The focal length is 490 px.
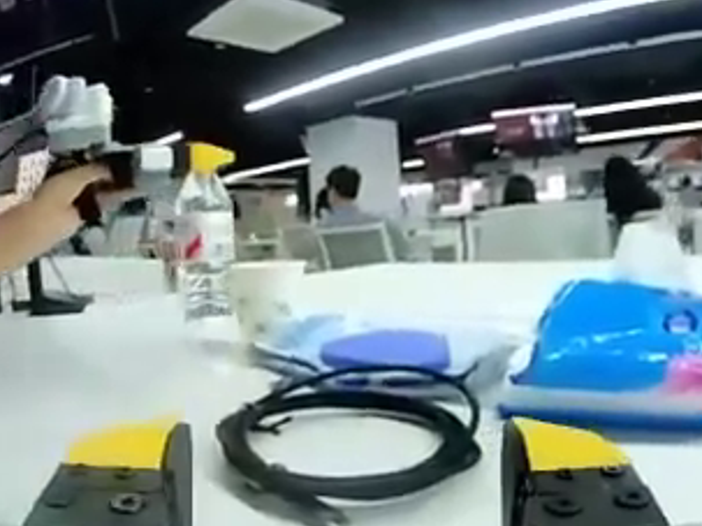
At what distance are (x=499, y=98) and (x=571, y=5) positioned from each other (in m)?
1.614

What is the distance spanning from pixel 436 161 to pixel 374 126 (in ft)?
2.628

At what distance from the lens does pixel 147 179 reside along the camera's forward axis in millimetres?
429

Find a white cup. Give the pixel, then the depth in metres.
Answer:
(265, 293), 0.440 metres

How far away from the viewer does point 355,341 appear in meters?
0.416

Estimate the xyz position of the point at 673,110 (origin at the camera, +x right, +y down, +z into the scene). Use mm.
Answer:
(3764, -1655, 4621)

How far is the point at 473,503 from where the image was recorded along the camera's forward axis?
0.184 metres

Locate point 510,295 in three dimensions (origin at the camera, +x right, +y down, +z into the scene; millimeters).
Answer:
(235, 51, 698)

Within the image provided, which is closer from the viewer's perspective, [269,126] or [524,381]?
[524,381]

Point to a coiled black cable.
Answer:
(351, 441)

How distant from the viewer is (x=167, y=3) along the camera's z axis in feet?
11.632

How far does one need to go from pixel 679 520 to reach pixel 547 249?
1.580 m

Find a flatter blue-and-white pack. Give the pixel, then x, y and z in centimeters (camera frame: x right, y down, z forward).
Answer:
[381, 346], at (2.5, 6.8, 39.9)

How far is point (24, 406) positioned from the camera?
0.947ft

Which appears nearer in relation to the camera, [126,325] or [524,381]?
[524,381]

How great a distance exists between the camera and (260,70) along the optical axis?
4995mm

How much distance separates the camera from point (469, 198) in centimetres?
478.2

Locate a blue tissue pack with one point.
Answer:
(619, 351)

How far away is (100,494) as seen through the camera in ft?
0.256

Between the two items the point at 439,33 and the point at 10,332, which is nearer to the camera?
the point at 10,332

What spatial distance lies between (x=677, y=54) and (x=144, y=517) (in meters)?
6.231
